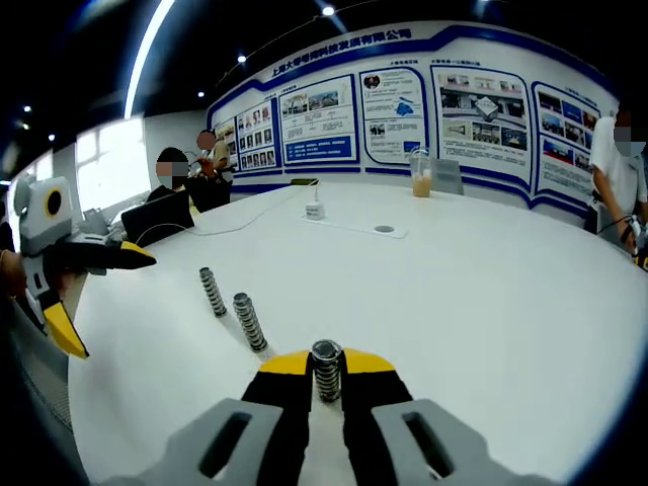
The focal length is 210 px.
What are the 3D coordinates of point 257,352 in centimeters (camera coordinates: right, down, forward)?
(-6.2, 9.1, 16.7)

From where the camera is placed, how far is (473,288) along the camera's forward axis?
22.3cm

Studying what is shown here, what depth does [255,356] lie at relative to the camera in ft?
0.53

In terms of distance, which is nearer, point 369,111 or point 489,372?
point 489,372

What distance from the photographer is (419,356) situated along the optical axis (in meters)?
0.15

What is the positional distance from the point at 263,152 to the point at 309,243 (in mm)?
3135

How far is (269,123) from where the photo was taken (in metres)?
2.65

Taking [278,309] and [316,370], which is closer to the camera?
[316,370]

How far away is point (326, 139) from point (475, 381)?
2.59 metres

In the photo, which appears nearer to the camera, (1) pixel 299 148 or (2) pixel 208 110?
(1) pixel 299 148

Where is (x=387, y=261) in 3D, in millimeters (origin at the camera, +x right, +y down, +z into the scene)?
(87, 16, 303)

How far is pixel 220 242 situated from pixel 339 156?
2.18 m

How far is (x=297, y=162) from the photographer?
105.31 inches

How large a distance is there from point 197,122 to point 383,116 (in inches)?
165.12

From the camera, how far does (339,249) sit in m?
0.35

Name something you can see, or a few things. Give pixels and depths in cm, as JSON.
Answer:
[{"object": "laptop", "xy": [163, 215], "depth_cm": 48.5}]

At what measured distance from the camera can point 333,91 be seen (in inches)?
76.01

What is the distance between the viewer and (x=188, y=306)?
0.739ft
